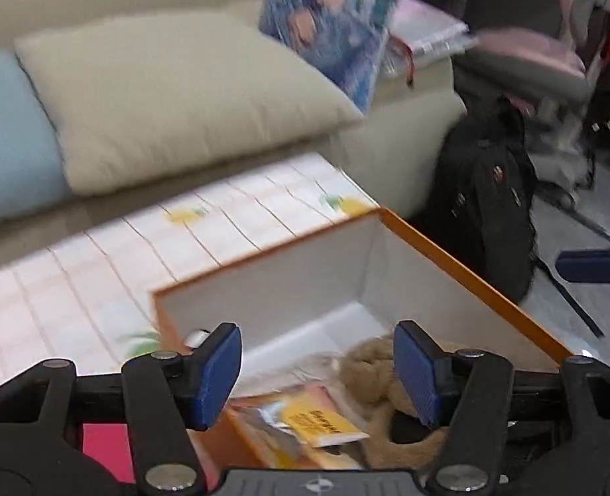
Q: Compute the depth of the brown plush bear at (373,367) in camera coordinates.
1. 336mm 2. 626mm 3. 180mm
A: 1. 336mm
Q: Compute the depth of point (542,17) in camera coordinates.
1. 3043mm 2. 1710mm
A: 2. 1710mm
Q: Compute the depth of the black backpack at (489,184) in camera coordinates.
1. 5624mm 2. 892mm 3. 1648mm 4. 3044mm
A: 2. 892mm
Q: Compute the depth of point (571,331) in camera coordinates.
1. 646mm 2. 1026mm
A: 2. 1026mm
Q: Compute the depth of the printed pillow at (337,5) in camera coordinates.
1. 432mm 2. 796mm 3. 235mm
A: 2. 796mm
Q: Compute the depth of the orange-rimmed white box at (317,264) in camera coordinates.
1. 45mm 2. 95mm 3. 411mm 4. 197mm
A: 3. 411mm
